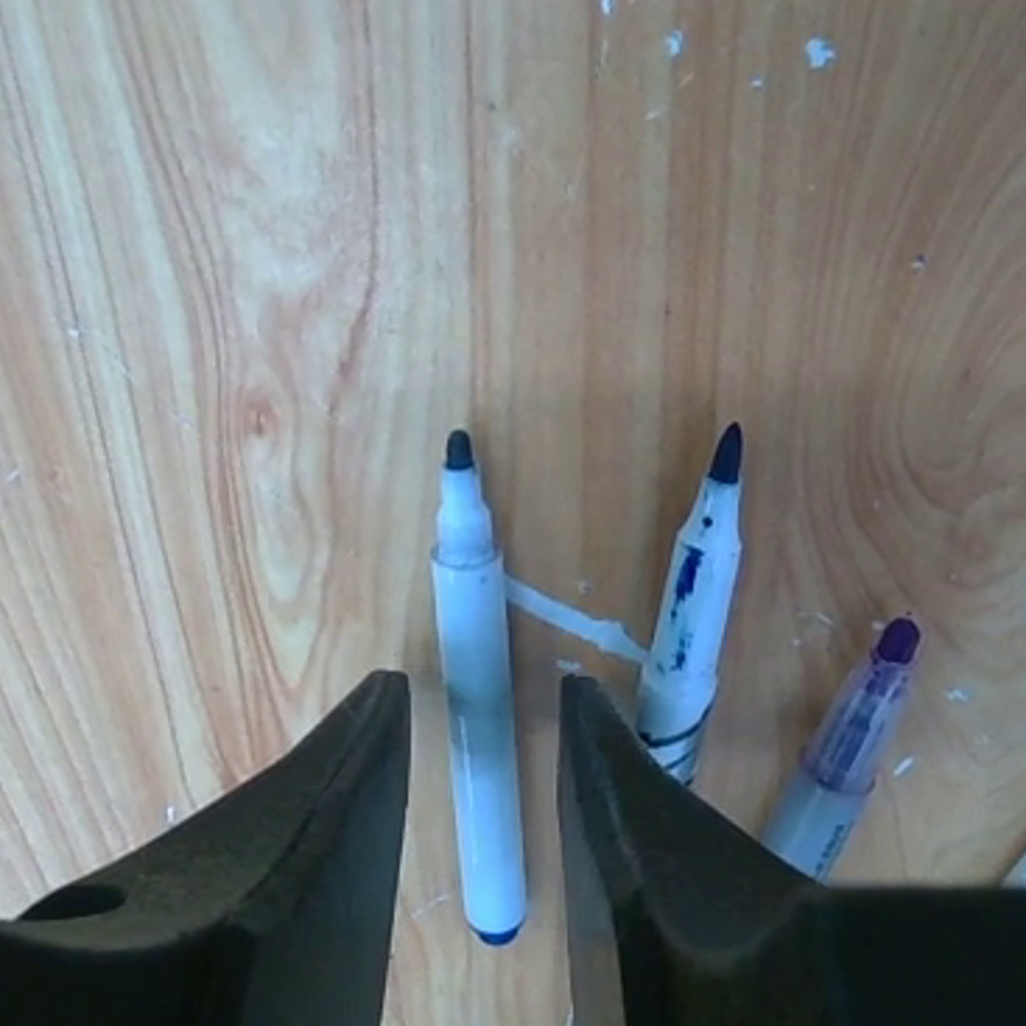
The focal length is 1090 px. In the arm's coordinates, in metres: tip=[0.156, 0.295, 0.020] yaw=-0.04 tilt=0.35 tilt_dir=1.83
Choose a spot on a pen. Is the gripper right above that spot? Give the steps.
Pen: pixel (465, 560)
Where the gripper would land: (481, 703)
Gap right in the image ≈ -0.002 m
Gap up in the image ≈ 0.023 m
Image right, in the arm's axes = (cos(yaw), sin(yaw)) = (cos(-0.04), sin(-0.04)) = (0.999, -0.040)
Image up, in the arm's axes = (-sin(yaw), cos(yaw)) = (0.040, 0.999)
Move = gap right * image right + gap up * image up = -0.002 * (0.999, -0.040) + 0.023 * (0.040, 0.999) = (-0.001, 0.023) m
Goal = tip + move = (0.156, 0.295) + (-0.001, 0.023) = (0.155, 0.318) m
Distance to move = sqrt((-0.001)^2 + 0.023^2) = 0.023 m
Lined up (within 0.02 m)? 0.023 >= 0.02, so no
